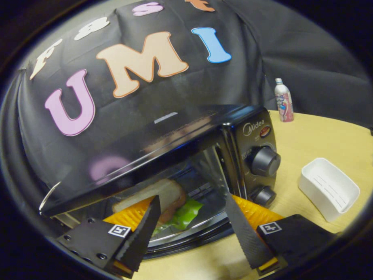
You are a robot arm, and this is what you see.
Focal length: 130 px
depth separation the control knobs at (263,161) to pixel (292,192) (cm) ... 5.7
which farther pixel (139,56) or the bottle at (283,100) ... pixel (139,56)
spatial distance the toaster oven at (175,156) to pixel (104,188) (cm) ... 6.7
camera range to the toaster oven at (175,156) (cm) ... 9.7
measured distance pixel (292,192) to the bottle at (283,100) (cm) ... 41.4
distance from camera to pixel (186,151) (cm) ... 9.9
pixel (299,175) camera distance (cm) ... 19.2
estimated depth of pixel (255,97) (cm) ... 77.1
